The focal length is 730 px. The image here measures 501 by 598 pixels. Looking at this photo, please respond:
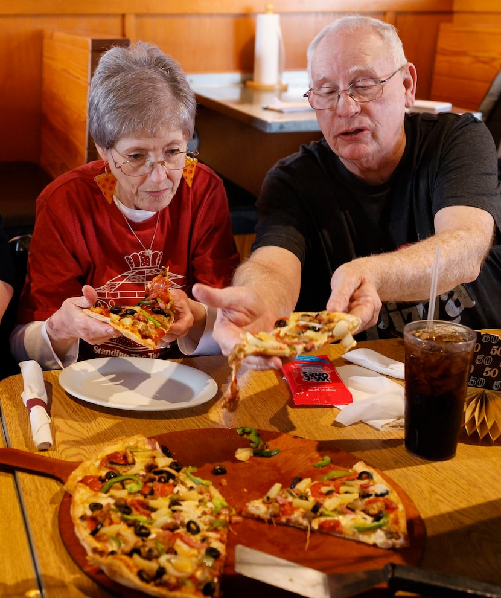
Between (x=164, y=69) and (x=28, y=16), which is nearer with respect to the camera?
(x=164, y=69)

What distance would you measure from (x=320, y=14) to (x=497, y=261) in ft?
10.3

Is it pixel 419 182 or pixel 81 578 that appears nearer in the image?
pixel 81 578

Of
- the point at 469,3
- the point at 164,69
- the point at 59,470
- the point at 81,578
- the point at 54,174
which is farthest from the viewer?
the point at 469,3

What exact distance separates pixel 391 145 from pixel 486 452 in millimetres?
1049

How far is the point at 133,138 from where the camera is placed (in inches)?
72.9

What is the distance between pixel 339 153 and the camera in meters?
2.09

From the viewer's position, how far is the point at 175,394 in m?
1.58

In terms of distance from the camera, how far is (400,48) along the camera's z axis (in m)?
2.12

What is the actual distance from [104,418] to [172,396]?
0.55 feet

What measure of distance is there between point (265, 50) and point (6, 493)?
12.2 feet

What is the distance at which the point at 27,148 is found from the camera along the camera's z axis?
4.33m

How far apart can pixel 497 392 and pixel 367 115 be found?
0.95 m

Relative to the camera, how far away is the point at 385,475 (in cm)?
126

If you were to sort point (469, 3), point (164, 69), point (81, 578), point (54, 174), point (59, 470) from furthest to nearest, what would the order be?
point (469, 3) > point (54, 174) > point (164, 69) > point (59, 470) > point (81, 578)

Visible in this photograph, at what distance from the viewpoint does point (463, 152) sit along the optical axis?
2102 mm

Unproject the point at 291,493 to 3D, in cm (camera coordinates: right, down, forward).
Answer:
(7, 32, 120)

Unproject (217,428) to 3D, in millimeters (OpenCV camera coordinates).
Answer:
(-64, 250, 1404)

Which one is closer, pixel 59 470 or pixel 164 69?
pixel 59 470

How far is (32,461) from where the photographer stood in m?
1.26

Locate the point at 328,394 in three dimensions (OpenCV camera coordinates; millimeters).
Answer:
(166, 202, 1545)

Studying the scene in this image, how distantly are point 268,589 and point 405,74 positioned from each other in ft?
5.31

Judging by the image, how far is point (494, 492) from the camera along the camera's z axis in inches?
49.0
